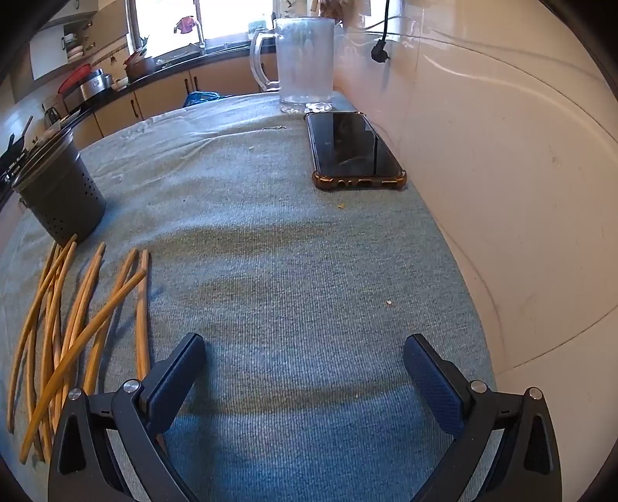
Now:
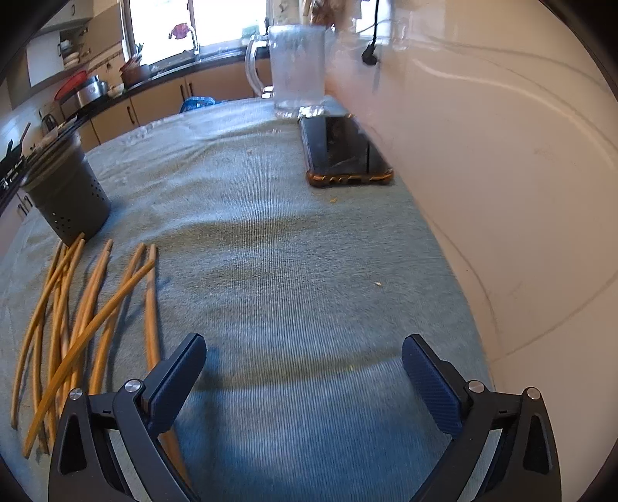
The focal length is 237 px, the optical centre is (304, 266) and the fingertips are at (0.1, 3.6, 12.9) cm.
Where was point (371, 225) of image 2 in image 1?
[382, 235]
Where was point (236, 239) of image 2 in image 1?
[235, 247]
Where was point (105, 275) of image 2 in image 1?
[96, 281]
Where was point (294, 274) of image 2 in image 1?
[297, 289]
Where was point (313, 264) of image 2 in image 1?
[319, 278]
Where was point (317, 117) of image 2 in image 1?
[325, 114]
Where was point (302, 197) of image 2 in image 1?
[307, 201]
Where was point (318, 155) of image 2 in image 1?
[324, 154]
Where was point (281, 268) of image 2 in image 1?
[283, 282]
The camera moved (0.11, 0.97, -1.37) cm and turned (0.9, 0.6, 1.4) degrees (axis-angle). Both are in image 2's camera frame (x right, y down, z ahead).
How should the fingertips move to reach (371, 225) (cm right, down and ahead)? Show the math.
Same point in image 1: (382, 235)
Lens distortion: small
With the camera's turn undone = (382, 235) rotated by (-0.9, -0.6, -1.4) degrees = (378, 237)
Shift in y = 237 - 225 = 12 px
Pixels from centre = 237 - 266 = -29 px
Depth = (focal length * move down - pixels from centre * move ahead) / shift = (237 * 0.97 - (-29) * (-1.37)) / 12 = (229.89 - 39.73) / 12 = 190.16 / 12 = 15.8 cm
Right of the camera = (x - centre x) * depth / focal length = (371 - 304) * 15.8 / 237 = 4.5 cm
Down from the camera = (y - centre y) * depth / focal length = (225 - 266) * 15.8 / 237 = -2.7 cm
From the fingertips = (right, down, depth) - fingertips = (4.5, -2.7, 15.8) - (0.1, 3.6, 12.9) = (4.4, -6.3, 2.9) cm
Would the fingertips close on that exact spot? no
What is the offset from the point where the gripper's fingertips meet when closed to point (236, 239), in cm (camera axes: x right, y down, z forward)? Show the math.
Same point in image 1: (235, 247)
Lens distortion: small
With the camera's turn undone = (235, 247) rotated by (-0.9, -0.6, -1.4) degrees = (232, 252)
Shift in y = 252 - 239 = 13 px
Pixels from centre = 252 - 266 = -14 px
Depth = (focal length * move down - pixels from centre * move ahead) / shift = (237 * 0.97 - (-14) * (-1.37)) / 13 = (229.89 - 19.18) / 13 = 210.71 / 13 = 16.2 cm
Right of the camera ~ -4.8 cm
Down from the camera ~ -1.9 cm
From the fingertips = (right, down, depth) - fingertips = (-4.8, -1.9, 16.2) - (0.1, 3.6, 12.9) = (-4.9, -5.5, 3.3) cm
Would the fingertips close on that exact spot? no
